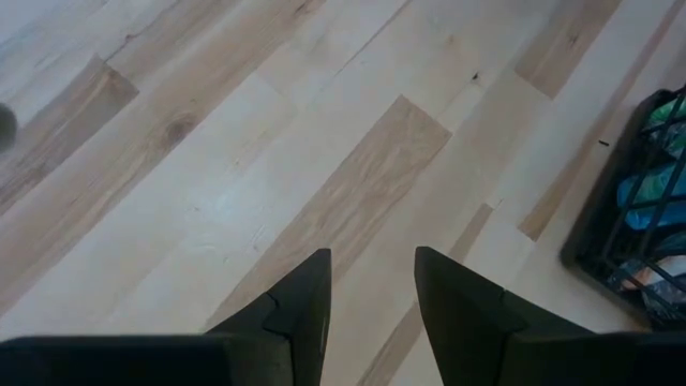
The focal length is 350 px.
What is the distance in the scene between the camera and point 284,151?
22.7cm

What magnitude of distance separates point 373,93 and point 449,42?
0.246 feet

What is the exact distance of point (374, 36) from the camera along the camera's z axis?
25.3cm

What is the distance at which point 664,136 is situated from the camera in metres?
0.222

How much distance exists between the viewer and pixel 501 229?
0.756ft

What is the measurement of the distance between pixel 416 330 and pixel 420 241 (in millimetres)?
54

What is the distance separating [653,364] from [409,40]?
0.258m

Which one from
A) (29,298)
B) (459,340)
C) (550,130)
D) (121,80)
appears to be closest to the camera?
(459,340)

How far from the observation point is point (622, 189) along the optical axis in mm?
228

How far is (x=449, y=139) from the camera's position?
0.791ft

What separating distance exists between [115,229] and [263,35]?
0.160 m

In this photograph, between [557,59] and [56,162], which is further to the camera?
[557,59]

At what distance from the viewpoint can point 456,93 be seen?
25.0cm

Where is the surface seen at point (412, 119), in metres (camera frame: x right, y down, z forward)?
(0.047, -0.053, 0.242)

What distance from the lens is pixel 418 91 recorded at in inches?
9.73

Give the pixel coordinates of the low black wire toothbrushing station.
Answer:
[634, 214]

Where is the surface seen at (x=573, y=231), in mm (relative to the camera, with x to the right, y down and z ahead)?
(157, 24, 236)

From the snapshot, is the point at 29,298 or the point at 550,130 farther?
the point at 550,130
